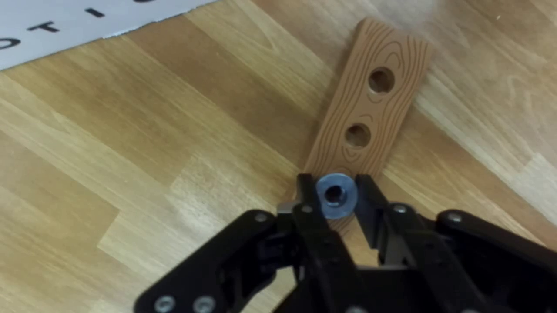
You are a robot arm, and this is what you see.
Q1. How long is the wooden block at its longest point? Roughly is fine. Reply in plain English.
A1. My estimate is 79 mm.

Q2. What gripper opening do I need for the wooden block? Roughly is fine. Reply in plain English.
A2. Around 40 mm, I'd say.

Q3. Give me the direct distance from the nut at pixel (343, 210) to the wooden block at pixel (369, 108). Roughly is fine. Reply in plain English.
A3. It comes to 56 mm.

